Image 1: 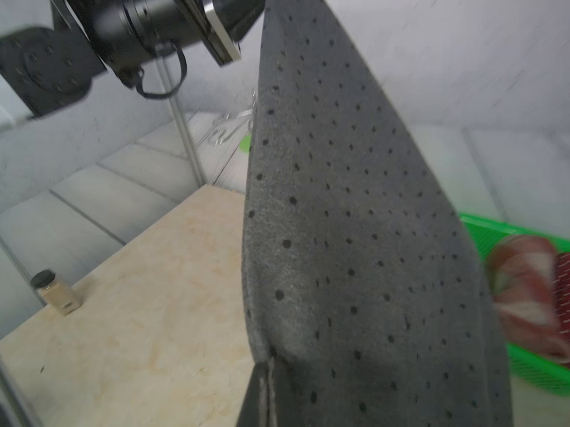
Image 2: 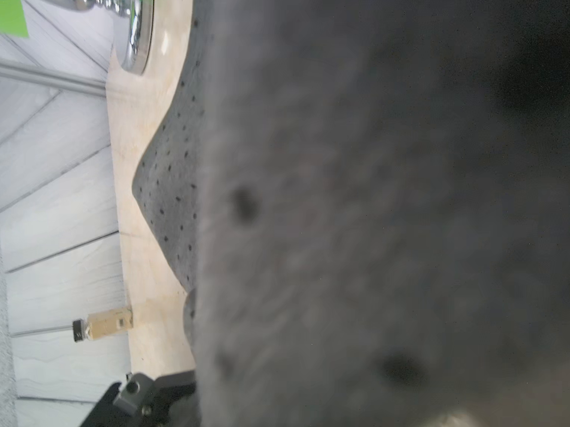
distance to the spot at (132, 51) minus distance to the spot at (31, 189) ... -9.0in
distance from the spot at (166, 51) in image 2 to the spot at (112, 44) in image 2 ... 14.0in
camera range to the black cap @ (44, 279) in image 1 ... 19.5in
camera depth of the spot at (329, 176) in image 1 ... 5.9in
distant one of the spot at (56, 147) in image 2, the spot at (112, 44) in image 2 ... the spot at (56, 147) in image 2
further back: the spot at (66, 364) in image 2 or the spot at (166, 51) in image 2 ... the spot at (66, 364) in image 2
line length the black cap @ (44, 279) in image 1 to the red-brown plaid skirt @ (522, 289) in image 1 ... 33.6in
